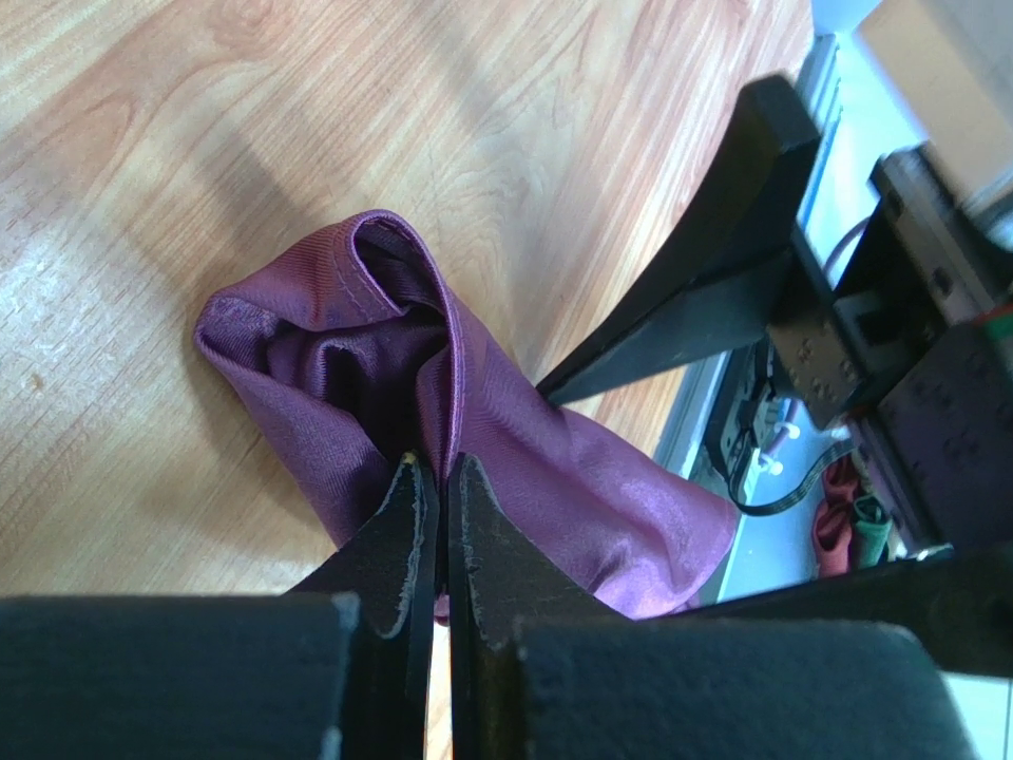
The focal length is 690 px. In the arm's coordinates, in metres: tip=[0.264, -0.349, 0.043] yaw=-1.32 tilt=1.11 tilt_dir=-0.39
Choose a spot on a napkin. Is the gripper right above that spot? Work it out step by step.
Napkin: pixel (332, 347)
Going straight down, the gripper lands at: (382, 462)
Error right in the picture ≈ -0.012 m
Error up in the picture ≈ 0.027 m
Picture right, in the arm's axes = (cos(yaw), sin(yaw)) = (cos(-1.32), sin(-1.32)) = (0.248, -0.969)
Picture up, in the arm's axes = (-sin(yaw), cos(yaw)) = (0.969, 0.248)
Move = error right × picture right + error up × picture up = -0.012 × (0.248, -0.969) + 0.027 × (0.969, 0.248) = (0.023, 0.018) m
New position = tip + move = (0.264, -0.349) + (0.023, 0.018) = (0.287, -0.331) m
Length of the move = √(0.023² + 0.018²) = 0.029 m
Lined up (within 0.02 m)? 0.029 ≥ 0.02, so no
